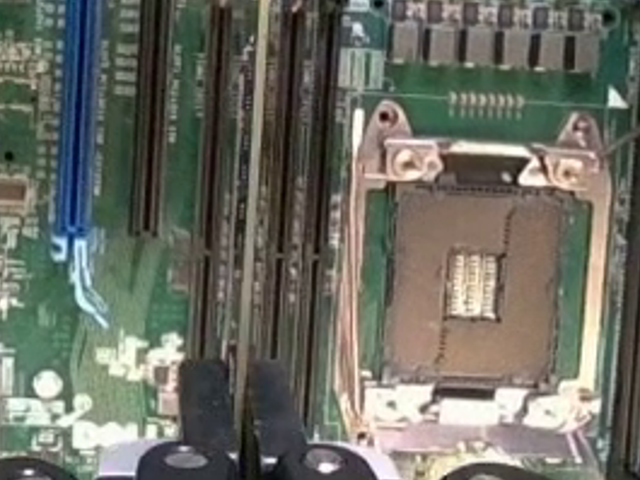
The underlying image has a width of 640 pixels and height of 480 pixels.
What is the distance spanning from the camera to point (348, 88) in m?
0.272

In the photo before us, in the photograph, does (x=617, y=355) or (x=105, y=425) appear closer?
(x=105, y=425)

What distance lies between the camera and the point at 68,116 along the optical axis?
0.250 m

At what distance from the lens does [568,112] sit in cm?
28.4

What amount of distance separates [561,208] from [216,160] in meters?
0.100

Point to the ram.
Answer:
[254,155]

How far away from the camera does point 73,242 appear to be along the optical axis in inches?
9.91

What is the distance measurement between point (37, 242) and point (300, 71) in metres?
0.088

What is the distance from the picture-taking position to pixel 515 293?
0.950ft

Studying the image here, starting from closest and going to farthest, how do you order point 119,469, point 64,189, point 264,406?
point 119,469 → point 264,406 → point 64,189

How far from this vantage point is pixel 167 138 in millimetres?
263

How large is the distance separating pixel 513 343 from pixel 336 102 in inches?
3.44

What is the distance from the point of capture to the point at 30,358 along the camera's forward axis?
0.877 ft

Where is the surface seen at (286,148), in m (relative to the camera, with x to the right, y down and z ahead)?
(-0.010, -0.026, 0.268)

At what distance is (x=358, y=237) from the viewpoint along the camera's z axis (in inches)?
10.94

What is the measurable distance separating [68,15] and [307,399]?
0.127 m

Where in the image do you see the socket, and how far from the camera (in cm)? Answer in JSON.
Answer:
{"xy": [472, 252], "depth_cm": 28.5}

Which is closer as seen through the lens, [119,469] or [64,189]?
[119,469]

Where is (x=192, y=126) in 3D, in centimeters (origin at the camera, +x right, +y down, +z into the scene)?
(-3.6, -3.2, 26.5)
